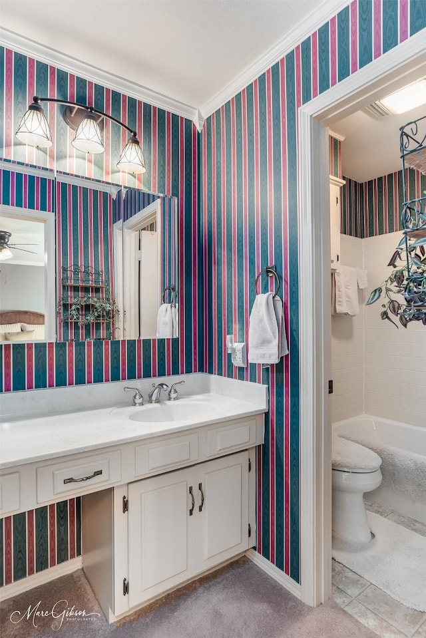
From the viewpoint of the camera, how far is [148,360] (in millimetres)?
2176

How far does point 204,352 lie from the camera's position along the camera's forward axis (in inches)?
93.8

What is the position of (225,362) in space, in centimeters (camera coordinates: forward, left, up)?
(220, -8, -26)

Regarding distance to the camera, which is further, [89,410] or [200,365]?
[200,365]

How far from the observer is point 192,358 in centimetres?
235

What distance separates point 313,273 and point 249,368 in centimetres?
65

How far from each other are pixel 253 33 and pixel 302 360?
156 centimetres

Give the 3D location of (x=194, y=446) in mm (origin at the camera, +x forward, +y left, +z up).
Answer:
(1675, 86, -576)

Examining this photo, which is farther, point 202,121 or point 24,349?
point 202,121

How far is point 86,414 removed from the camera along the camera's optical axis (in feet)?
5.99

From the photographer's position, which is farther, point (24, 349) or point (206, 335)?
point (206, 335)

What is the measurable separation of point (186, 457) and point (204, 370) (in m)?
0.78

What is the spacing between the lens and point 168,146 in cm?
226

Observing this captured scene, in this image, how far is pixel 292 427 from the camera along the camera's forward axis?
69.7 inches

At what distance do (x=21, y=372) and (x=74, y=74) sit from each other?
5.06 ft

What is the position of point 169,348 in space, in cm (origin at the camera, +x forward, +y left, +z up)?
(226, 27, -18)

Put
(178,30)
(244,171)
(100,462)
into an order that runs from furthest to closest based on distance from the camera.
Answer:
(244,171)
(178,30)
(100,462)

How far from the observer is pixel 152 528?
1.58m

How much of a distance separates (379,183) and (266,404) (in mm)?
2452

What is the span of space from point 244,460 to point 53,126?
1.94 meters

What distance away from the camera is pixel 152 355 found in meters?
2.19

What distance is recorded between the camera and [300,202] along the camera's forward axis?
67.5 inches

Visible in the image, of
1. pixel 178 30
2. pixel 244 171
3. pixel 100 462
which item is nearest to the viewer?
pixel 100 462
